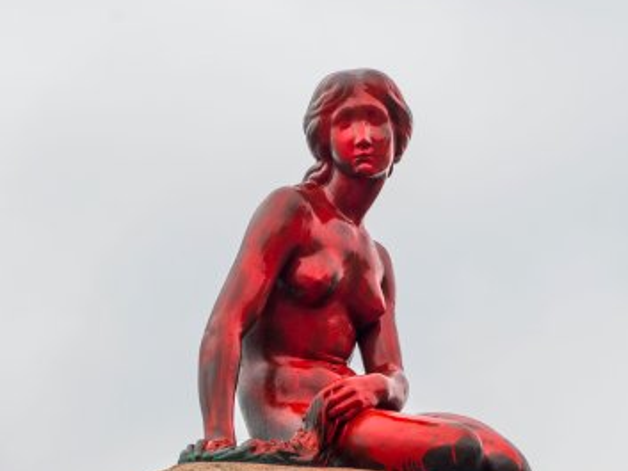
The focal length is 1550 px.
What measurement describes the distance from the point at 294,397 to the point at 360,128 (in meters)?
1.21

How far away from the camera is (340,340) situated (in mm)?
6580

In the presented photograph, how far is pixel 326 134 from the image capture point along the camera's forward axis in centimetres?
683

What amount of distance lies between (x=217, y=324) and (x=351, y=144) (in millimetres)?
1024

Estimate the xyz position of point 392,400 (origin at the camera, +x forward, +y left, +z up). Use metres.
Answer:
(6.10, -0.31, -0.65)

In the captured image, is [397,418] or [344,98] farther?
[344,98]

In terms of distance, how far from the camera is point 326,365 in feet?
21.3

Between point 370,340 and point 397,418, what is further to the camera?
point 370,340

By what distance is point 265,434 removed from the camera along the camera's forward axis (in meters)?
6.26

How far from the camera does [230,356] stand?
6.12 metres

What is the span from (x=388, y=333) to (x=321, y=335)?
1.45 feet

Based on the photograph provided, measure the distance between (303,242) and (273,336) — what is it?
0.42m

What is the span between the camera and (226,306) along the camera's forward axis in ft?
20.7

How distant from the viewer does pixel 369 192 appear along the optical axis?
6798mm

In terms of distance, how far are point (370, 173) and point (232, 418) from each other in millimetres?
1293

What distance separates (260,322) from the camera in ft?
21.4

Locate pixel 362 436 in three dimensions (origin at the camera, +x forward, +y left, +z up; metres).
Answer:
(5.69, -0.18, -0.74)

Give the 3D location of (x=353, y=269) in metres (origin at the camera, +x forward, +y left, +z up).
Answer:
(6.65, -0.17, -0.15)

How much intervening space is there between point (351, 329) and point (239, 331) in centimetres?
63

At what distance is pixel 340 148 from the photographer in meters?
6.70
